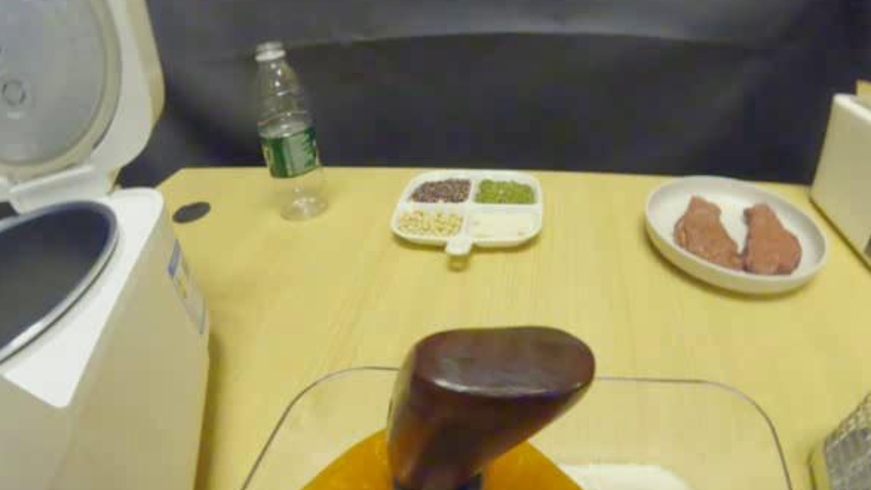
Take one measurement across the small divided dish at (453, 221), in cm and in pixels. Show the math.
Physical span ≈ 16.6 cm
Opposite edges: (392, 212), (542, 212)
Span in pixels = 542 - 392 = 150 px
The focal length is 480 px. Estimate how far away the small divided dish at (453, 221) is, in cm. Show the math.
Depth = focal length × physical span / span in pixels = 480 × 16.6 / 150 = 53.1 cm
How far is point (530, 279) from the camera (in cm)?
42.1
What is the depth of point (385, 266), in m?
0.463
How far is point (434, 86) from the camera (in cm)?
68.2
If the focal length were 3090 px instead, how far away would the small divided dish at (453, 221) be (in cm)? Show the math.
Depth = focal length × physical span / span in pixels = 3090 × 16.6 / 150 = 342.0 cm
